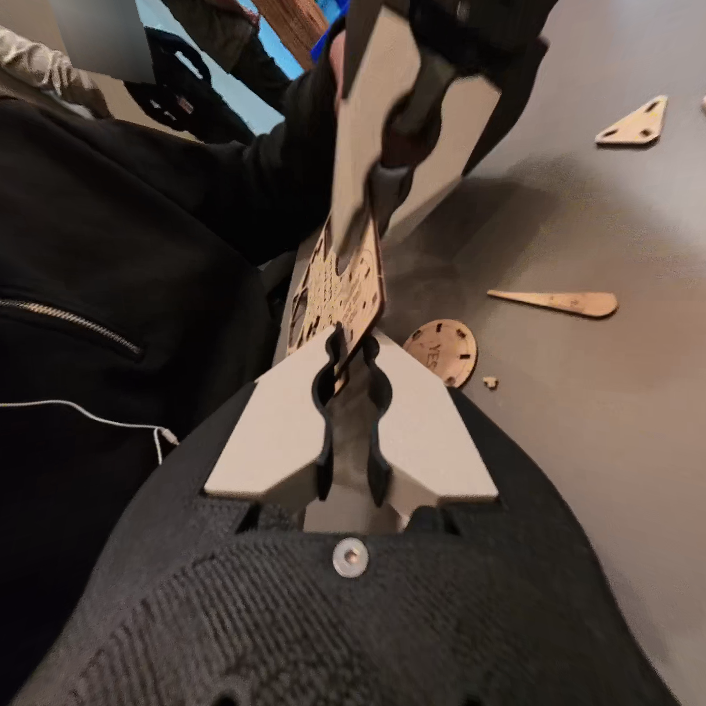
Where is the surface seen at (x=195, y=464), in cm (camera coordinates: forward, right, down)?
(6.9, -3.7, 2.6)

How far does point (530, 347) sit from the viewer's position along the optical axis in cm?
15.1

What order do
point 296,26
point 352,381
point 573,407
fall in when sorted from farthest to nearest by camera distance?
point 296,26
point 352,381
point 573,407

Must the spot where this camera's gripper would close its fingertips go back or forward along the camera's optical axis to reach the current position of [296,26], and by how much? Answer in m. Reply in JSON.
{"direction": "forward", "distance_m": 1.224}

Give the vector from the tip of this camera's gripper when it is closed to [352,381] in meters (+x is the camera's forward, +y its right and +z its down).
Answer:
(0.077, 0.000, 0.036)

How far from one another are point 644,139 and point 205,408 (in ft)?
1.185

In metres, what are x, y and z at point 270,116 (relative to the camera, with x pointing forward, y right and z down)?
(3.603, -1.000, -2.879)

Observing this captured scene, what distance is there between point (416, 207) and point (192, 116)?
8.196 feet

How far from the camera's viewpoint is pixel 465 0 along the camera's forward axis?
0.426 ft

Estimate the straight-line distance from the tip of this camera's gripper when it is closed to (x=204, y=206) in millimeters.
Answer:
300

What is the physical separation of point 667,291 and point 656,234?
30 mm

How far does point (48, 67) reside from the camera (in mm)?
1097

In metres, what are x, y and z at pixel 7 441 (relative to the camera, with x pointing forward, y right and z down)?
(0.185, -0.216, 0.055)

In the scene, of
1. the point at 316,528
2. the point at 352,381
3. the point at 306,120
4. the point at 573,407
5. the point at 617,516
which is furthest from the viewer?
the point at 306,120

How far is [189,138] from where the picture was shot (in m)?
2.022

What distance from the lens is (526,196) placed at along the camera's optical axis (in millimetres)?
189

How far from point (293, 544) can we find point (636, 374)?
0.470ft

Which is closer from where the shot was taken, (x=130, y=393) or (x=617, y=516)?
(x=617, y=516)

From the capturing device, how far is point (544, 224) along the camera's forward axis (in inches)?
6.80

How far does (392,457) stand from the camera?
72 mm

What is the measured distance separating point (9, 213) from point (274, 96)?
199.3cm

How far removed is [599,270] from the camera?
144mm

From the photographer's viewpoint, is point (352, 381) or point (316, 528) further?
point (352, 381)

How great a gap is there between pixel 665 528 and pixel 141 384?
317 millimetres

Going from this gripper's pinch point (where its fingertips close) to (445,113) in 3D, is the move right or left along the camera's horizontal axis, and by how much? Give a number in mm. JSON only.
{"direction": "right", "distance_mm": 44}

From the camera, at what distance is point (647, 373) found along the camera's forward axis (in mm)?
117

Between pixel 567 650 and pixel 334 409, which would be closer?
pixel 567 650
